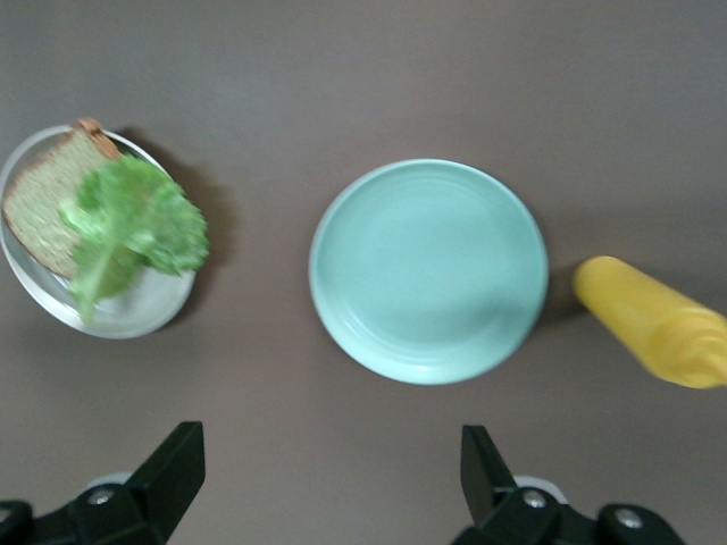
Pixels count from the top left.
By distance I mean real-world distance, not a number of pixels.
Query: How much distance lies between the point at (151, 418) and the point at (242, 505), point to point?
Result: About 144 millimeters
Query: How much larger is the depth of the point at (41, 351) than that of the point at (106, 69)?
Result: About 91 millimeters
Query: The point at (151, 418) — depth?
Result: About 485 millimeters
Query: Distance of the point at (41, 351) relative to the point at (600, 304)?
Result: About 558 millimeters
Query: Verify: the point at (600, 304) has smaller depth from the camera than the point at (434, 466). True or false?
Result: True
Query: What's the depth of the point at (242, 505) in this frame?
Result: About 501 millimeters
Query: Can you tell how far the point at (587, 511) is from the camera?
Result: About 445 millimeters
